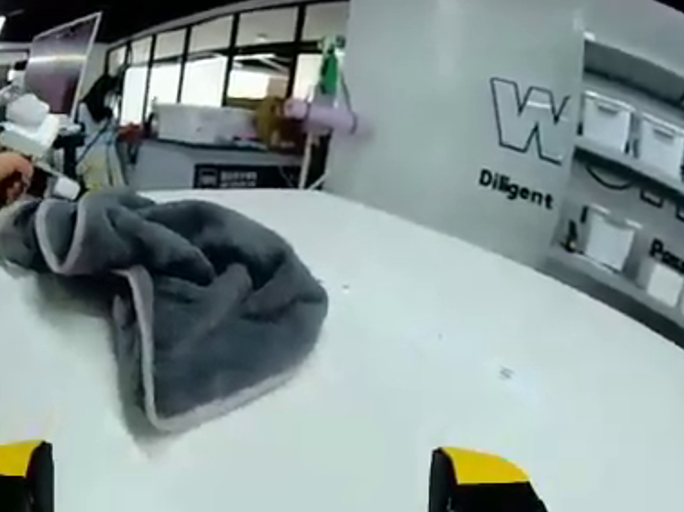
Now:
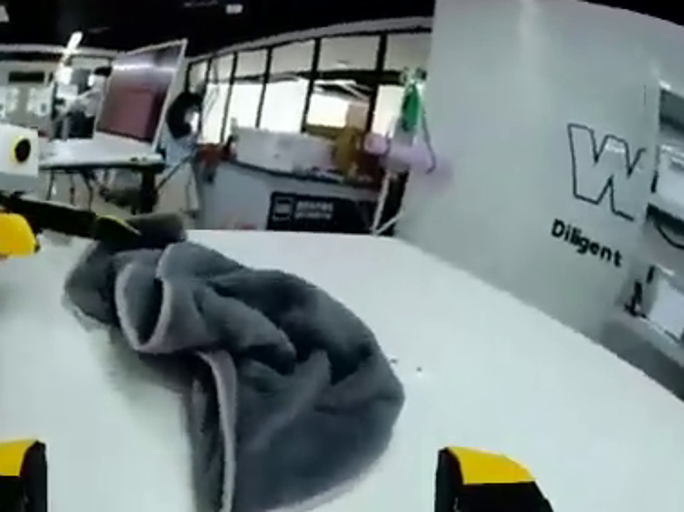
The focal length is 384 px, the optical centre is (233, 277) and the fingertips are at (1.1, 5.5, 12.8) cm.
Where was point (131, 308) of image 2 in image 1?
[50, 235]
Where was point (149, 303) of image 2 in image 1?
[67, 231]
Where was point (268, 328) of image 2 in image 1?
[183, 243]
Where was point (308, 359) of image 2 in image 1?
[226, 271]
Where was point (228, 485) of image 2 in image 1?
[148, 379]
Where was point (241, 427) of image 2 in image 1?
[162, 333]
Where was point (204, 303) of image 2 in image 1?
[118, 219]
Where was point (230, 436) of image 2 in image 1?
[148, 336]
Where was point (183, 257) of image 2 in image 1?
[100, 195]
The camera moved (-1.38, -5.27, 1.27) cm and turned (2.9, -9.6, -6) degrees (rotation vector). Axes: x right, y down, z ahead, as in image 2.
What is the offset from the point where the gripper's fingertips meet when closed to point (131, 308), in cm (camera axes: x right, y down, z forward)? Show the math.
Match in image 1: (50, 235)
Lens distortion: too large to triangulate
Estimated depth ≈ 28.8 cm
Right of the camera ≈ -7.9 cm
Down from the camera ≈ 2.4 cm
From the fingertips = (right, down, depth) - fingertips = (-7.9, 2.4, 28.8) - (1.1, 5.5, 12.8) = (-9.0, -3.1, 16.0) cm
If I closed now, would that point be between the fingertips? no
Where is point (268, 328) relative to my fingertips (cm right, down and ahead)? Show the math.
Match in image 1: (183, 243)
Lens distortion: small
With the camera's turn undone = (183, 243) rotated by (-2.9, 9.6, 6) degrees = (250, 261)
Parallax in y = 261 - 328 = -67 px
Pixels from centre = 261 - 277 = -16 px
Depth = (focal length · move down - pixels from centre · move ahead) / parallax = (384 · (-5.27) - (-16) · 1.27) / (-67) = (-2023.68 - (-20.32)) / (-67) = -2003.36 / (-67) = 29.9 cm
Right of the camera = (x - centre x) · depth / focal length = (268 - 233) · 29.9 / 384 = 2.7 cm
Down from the camera = (y - centre y) · depth / focal length = (328 - 277) · 29.9 / 384 = 4.0 cm
From the fingertips = (right, down, depth) - fingertips = (2.7, 4.0, 29.9) - (1.1, 5.5, 12.8) = (1.6, -1.5, 17.1) cm
If I closed now, would that point be between the fingertips? no
